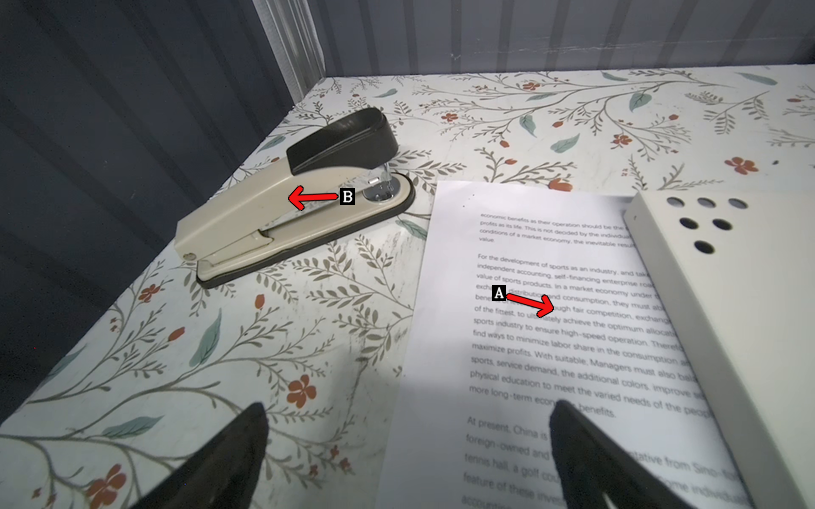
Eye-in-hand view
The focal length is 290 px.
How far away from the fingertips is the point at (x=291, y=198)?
13.6 cm
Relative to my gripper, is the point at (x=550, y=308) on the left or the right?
Right
